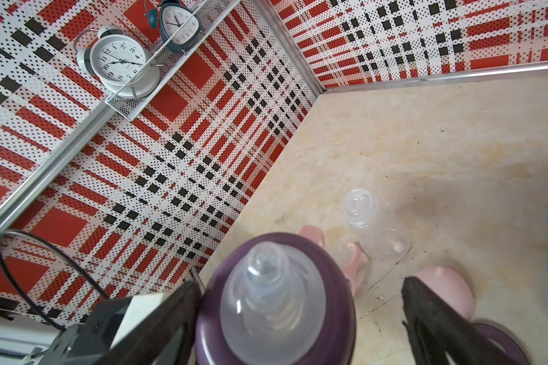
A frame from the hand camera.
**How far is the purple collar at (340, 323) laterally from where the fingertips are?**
right by 0.015 metres

